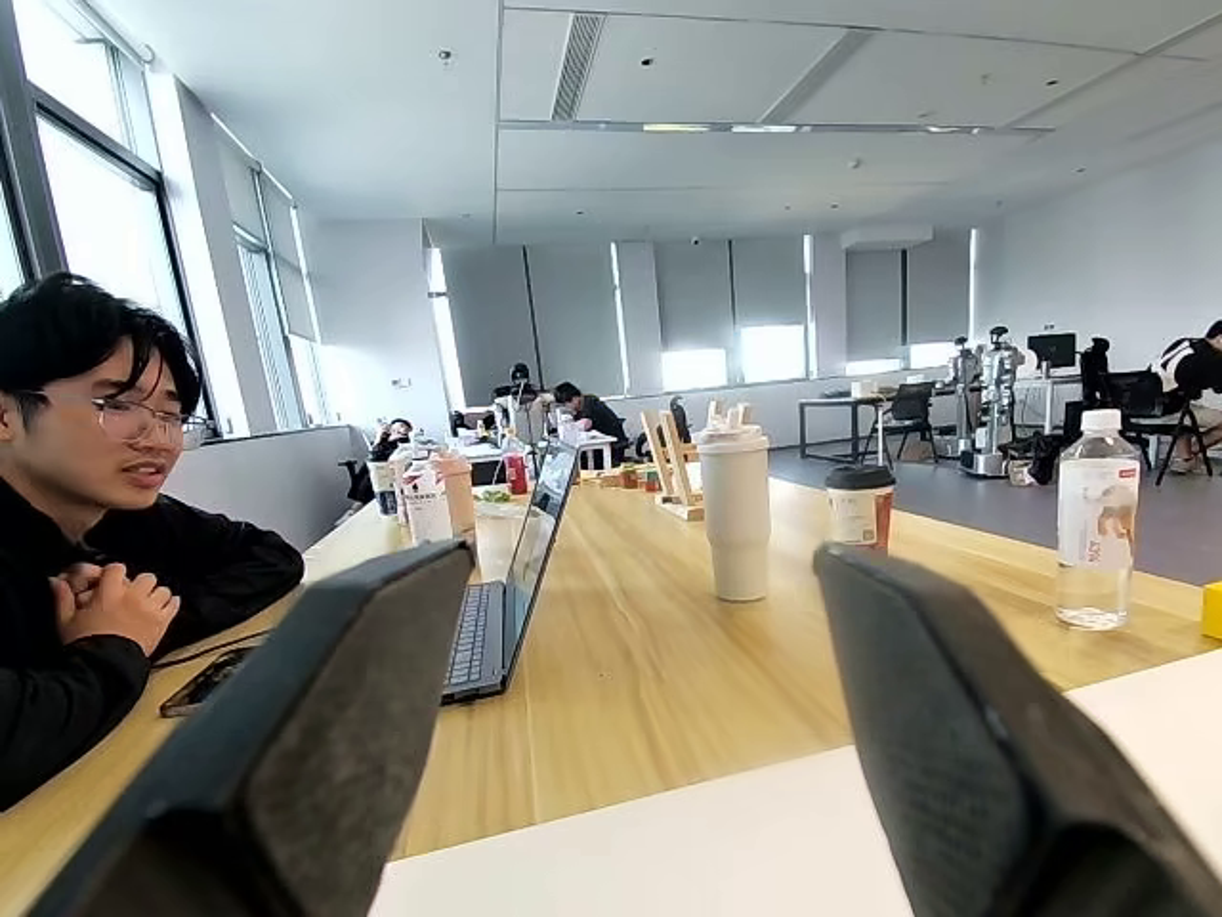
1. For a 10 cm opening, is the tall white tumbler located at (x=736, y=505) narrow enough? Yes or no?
Yes.
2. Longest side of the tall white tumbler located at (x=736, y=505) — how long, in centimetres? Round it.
around 22 cm
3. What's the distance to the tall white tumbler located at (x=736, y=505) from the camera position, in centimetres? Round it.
Approximately 61 cm.
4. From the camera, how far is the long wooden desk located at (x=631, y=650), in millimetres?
Close to 551 mm.
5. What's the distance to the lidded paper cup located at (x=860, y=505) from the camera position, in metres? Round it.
Roughly 0.63 m.
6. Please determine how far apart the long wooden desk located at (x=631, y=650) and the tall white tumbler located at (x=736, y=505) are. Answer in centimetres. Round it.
I'd say 19 cm.
